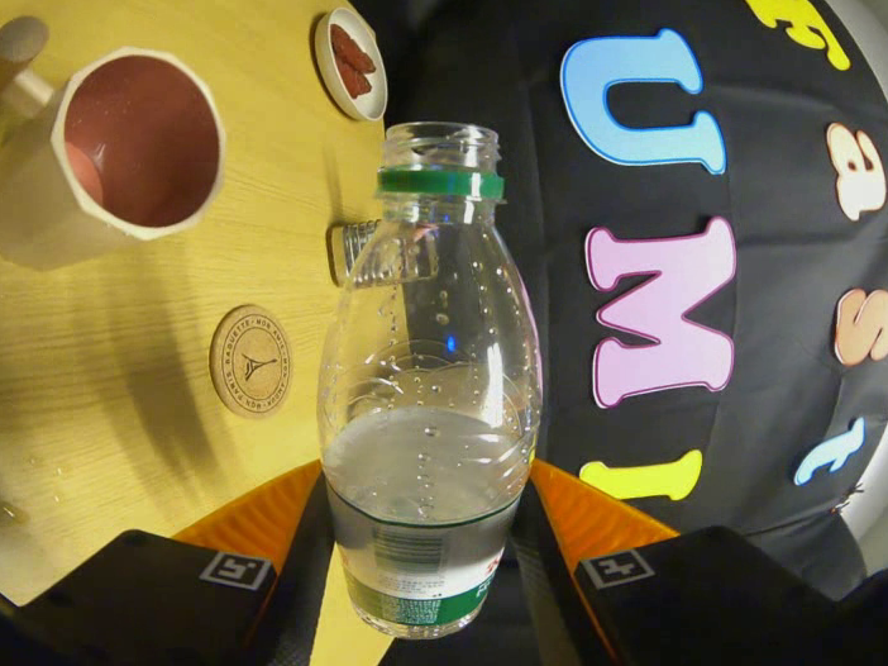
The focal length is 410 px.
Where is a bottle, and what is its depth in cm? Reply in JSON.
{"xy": [428, 375], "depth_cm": 9.3}
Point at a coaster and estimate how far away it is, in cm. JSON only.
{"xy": [251, 360], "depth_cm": 28.5}
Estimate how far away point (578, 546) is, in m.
0.078
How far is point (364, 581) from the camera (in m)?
0.105
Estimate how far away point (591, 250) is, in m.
0.631
